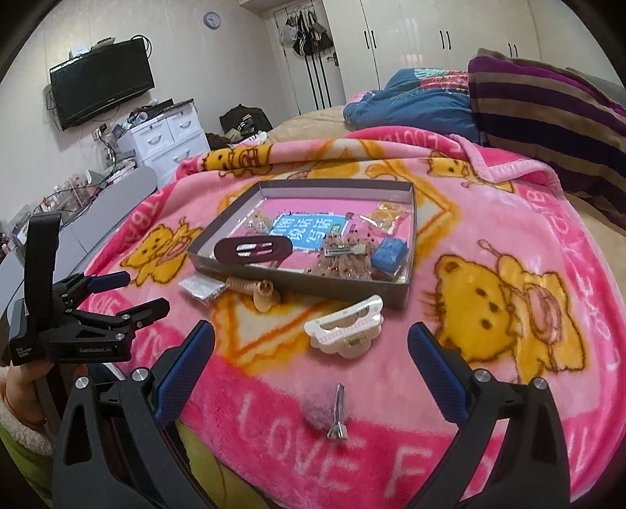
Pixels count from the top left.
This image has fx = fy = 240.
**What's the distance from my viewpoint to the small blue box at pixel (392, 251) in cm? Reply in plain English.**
Roughly 25.9 cm.

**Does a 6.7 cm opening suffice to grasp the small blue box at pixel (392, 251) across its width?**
yes

